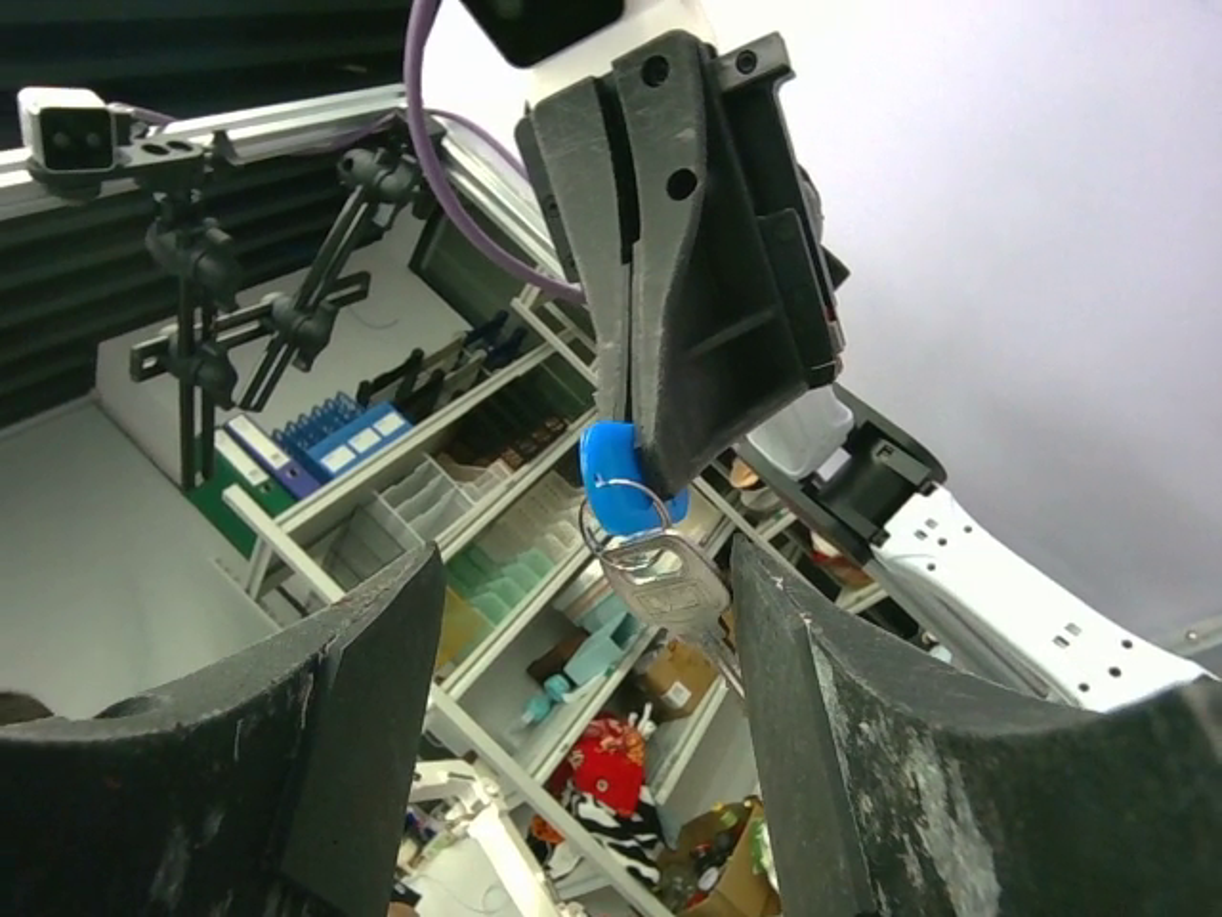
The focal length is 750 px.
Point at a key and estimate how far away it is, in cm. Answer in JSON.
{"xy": [669, 583], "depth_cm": 14.2}
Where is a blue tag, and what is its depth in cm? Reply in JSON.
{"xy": [625, 511], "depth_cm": 13.8}
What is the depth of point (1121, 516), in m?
0.650
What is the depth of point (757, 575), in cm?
12.5
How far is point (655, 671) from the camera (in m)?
2.355
